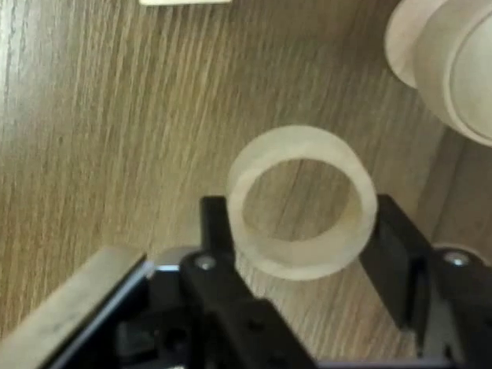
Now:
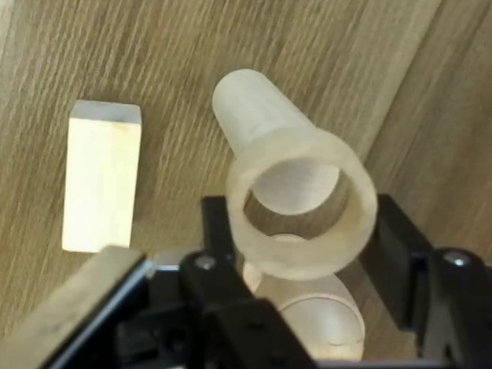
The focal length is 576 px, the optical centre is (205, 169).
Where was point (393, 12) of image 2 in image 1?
out of view
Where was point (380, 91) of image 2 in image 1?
out of view
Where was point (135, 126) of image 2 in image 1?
out of view
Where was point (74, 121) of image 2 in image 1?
out of view
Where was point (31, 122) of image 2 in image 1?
out of view
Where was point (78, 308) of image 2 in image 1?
on the gripper
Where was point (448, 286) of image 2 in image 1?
on the gripper
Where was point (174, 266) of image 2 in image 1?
on the gripper
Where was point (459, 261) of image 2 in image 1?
on the gripper
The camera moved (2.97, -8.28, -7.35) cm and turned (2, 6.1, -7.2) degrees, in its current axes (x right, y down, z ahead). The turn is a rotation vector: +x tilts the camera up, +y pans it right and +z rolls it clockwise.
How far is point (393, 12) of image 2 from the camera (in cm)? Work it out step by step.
Match in image 1: out of view, so can't triangulate
Estimated depth ≈ 26.2 cm
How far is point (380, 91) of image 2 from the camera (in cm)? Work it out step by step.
Match in image 1: out of view, so can't triangulate
Estimated depth ≈ 27.5 cm
